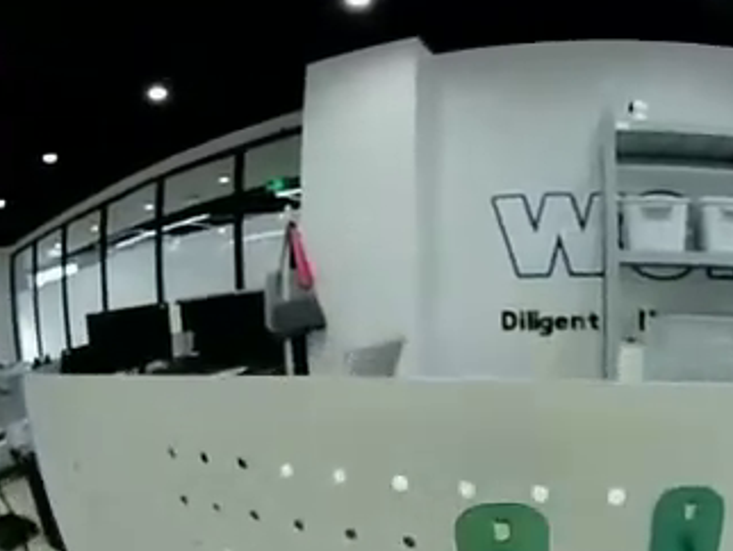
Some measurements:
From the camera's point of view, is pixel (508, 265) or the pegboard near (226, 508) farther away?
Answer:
pixel (508, 265)
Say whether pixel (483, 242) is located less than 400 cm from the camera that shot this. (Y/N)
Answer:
Y
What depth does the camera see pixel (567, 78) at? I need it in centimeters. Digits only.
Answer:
239.3
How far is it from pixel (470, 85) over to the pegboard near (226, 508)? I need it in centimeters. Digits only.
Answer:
279.1
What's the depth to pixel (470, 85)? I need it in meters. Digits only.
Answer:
2.634
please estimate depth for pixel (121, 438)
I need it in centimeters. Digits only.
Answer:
24.3
